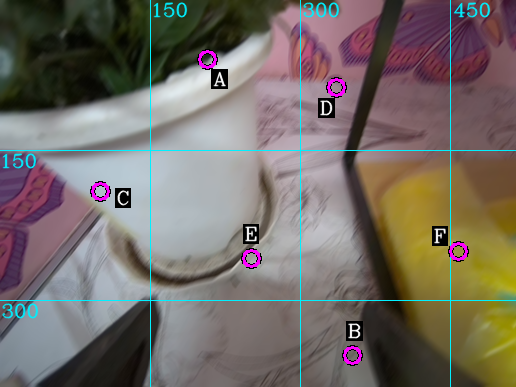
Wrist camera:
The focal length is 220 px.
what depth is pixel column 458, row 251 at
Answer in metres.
0.11 m or so.

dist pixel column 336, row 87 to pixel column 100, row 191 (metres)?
About 0.38 m, straight-line.

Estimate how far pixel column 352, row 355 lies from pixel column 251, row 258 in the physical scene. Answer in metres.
About 0.09 m, straight-line.

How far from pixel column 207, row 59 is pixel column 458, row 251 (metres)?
0.15 m

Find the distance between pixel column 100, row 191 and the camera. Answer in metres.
It's roughly 0.10 m from the lens.

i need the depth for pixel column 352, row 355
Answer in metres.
I'd estimate 0.14 m.

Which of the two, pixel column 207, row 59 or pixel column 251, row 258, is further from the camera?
Pixel column 251, row 258, I'd say.

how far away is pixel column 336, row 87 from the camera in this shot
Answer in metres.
Maybe 0.37 m.

